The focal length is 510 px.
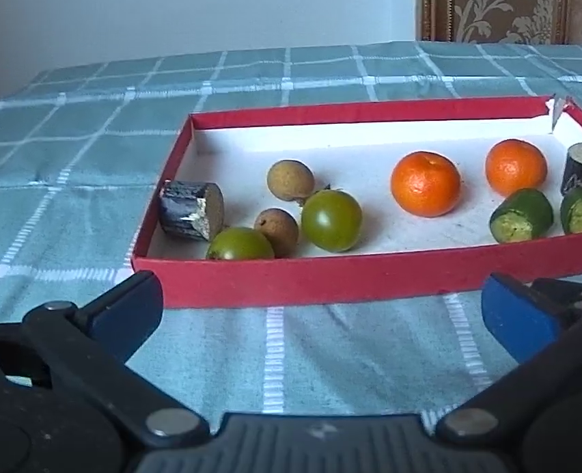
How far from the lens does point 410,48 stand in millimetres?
651

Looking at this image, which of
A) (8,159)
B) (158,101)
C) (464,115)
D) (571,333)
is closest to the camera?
(571,333)

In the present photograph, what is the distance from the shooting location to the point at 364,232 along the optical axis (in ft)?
1.007

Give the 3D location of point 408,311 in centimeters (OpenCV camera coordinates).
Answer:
(5.9, 3.9, 25.3)

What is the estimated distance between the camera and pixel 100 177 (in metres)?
0.387

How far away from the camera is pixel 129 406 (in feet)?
0.226

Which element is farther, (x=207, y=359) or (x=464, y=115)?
(x=464, y=115)

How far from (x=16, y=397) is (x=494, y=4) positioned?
3.432 feet

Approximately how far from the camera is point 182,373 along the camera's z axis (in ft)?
0.747

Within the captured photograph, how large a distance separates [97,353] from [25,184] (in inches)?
14.13

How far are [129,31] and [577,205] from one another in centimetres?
80.0

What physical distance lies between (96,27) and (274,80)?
0.457 metres

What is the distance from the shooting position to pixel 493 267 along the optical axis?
24.7 cm

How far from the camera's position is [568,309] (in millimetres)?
97

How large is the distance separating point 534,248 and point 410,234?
8.3 centimetres

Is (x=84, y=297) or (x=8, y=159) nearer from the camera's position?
(x=84, y=297)

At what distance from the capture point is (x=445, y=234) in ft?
0.986

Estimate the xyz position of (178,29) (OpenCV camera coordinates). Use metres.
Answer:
(-0.207, -0.365, 0.844)

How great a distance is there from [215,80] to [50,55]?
0.435 m

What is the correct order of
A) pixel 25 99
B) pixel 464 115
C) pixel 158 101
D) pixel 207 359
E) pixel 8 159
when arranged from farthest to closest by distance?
pixel 25 99, pixel 158 101, pixel 8 159, pixel 464 115, pixel 207 359

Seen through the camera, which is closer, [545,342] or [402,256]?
[545,342]

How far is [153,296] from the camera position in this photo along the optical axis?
13.5 cm

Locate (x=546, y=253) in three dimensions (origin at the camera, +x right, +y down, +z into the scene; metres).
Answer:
(0.131, 0.012, 0.242)
